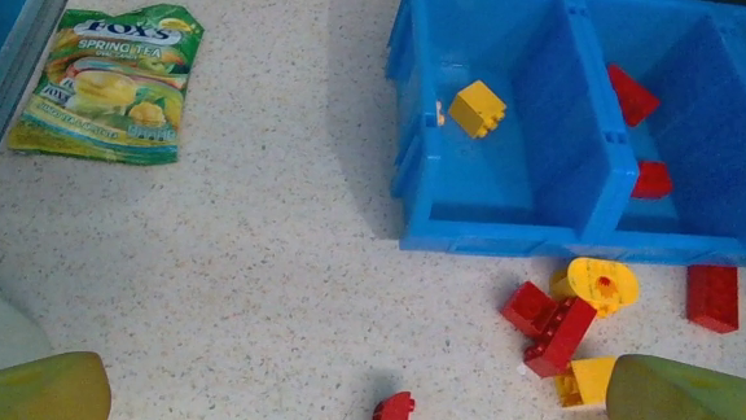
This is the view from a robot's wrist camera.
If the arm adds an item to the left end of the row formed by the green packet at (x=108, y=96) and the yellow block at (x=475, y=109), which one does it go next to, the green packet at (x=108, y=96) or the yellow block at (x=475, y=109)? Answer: the green packet
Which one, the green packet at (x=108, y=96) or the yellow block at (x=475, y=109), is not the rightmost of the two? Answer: the green packet
